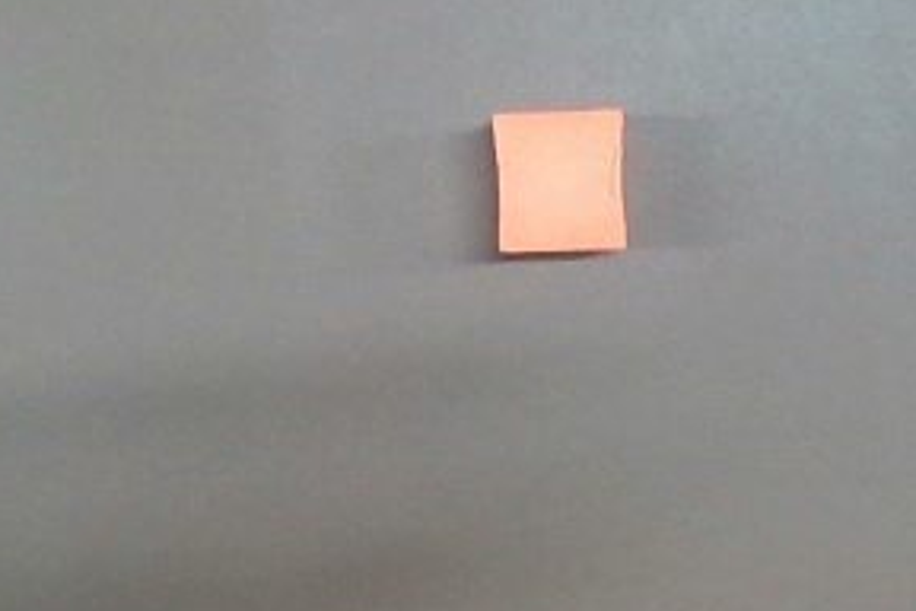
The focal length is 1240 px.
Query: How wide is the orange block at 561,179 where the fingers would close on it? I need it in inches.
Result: 2.3 inches.
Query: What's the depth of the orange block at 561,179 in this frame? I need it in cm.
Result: 57.5 centimetres.
